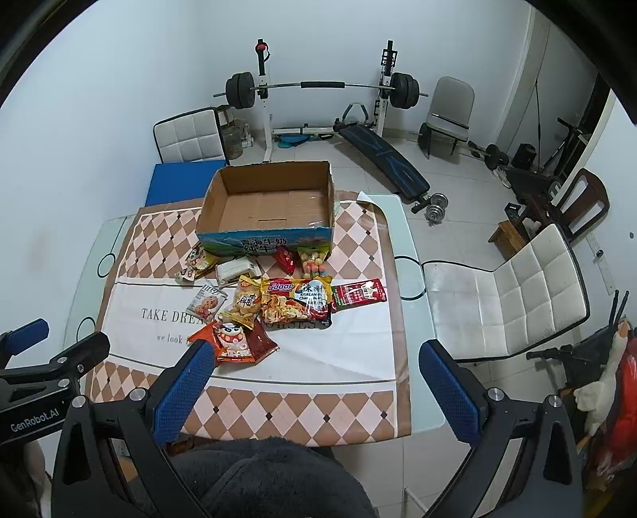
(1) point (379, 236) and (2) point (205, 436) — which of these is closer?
(2) point (205, 436)

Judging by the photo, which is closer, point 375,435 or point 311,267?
point 375,435

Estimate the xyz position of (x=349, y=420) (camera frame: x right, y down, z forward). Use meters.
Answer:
(0.046, 0.301, 0.415)

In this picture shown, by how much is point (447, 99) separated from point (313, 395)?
2200mm

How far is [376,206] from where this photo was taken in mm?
689

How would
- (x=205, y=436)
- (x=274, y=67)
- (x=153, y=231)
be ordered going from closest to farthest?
(x=205, y=436)
(x=153, y=231)
(x=274, y=67)

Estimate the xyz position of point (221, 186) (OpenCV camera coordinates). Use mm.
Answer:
(-306, -239, 639)

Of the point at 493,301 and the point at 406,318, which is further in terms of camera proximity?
the point at 493,301

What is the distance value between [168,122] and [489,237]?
211.1 centimetres

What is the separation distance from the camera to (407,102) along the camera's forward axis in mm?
1409

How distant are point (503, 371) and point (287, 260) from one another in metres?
1.263

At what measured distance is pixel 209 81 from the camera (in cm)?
150.9

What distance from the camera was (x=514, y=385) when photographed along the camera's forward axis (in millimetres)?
925

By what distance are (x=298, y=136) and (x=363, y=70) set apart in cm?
86.3

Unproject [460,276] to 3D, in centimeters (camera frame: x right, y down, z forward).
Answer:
(52.6, 3.1, 85.6)

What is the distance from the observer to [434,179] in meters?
1.780

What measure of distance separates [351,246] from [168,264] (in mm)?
496

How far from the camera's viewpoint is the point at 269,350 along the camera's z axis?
1.576 feet

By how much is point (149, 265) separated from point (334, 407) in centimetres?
60.0

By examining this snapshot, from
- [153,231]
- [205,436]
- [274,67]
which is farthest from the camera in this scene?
[274,67]

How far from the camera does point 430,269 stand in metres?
0.866

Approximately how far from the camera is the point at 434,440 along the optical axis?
844 millimetres

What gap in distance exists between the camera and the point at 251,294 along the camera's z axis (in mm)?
525
